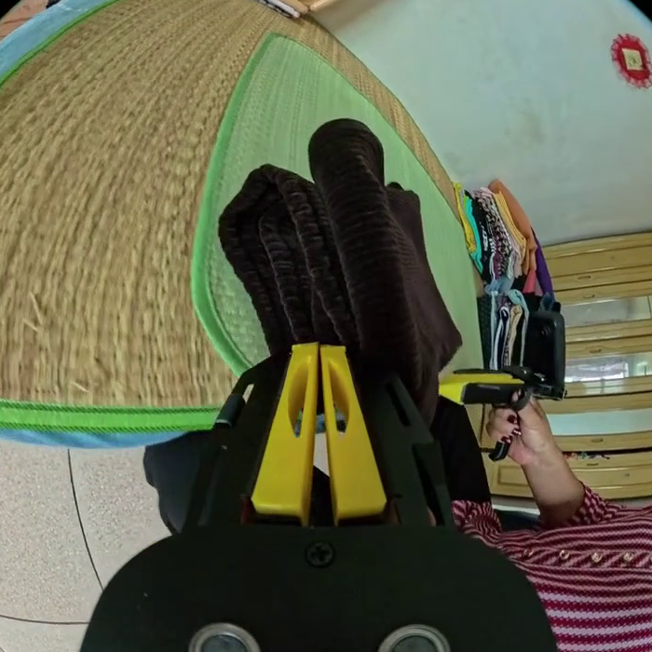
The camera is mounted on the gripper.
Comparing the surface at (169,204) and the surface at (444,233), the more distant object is the surface at (444,233).
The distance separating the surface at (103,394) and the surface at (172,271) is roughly 4 in.
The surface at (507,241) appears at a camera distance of 38 in.
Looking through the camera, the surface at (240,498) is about 2 in away.
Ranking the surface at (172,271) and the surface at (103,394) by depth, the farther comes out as the surface at (172,271).
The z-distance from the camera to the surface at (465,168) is 40 in.
